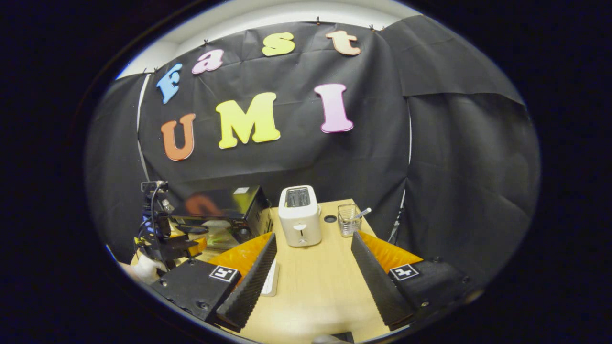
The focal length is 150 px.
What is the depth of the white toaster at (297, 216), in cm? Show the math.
Real size ≈ 11.3 cm
Endpoints: (279, 217), (319, 215)
Apparent size = √((319 - 279)² + (217 - 215)²) = 40 px
Distance = focal length × real size / apparent size = 150 × 11.3 / 40 = 42.4 cm
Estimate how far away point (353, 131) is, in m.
0.734
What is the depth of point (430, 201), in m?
0.610
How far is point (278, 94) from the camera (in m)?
0.677
